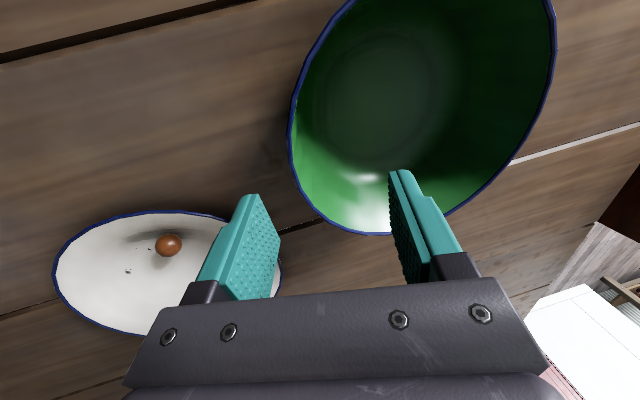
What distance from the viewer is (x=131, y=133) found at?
0.652ft

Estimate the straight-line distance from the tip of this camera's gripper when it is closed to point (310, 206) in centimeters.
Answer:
5.1

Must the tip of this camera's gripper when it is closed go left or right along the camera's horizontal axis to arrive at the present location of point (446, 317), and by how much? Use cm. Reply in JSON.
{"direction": "right", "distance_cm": 2.5}

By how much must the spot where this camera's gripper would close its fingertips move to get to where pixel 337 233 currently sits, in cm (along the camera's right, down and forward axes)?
(1.9, 3.9, 19.3)

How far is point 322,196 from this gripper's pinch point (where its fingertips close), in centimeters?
7.7

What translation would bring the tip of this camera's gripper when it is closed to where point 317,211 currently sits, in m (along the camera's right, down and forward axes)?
(-0.006, 0.003, 0.055)

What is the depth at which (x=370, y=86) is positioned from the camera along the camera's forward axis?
21.7cm

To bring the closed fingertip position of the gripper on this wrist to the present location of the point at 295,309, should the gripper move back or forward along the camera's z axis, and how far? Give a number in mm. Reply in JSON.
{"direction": "back", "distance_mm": 67}

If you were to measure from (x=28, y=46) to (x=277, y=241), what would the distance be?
0.674 ft

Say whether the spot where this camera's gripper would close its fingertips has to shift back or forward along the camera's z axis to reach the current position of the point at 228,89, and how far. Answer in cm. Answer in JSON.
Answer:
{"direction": "forward", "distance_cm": 6.4}

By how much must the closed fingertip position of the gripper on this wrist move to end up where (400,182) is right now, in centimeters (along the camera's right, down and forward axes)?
(3.1, -1.3, -2.5)

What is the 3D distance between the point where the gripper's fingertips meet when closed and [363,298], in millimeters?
72

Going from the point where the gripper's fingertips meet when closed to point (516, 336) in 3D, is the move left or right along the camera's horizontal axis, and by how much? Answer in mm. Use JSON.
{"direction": "right", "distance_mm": 36}

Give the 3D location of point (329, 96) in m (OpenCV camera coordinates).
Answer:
(0.008, -0.092, 0.214)

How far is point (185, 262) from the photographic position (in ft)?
0.957

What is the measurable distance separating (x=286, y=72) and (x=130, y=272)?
284 mm

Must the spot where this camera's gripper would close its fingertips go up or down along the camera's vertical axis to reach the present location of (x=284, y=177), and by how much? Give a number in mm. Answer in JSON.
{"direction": "up", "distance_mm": 29}

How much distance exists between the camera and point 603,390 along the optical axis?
2149 mm

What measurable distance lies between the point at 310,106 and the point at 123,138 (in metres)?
0.157

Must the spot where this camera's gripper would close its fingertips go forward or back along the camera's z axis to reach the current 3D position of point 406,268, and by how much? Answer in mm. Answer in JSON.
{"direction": "back", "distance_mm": 30}
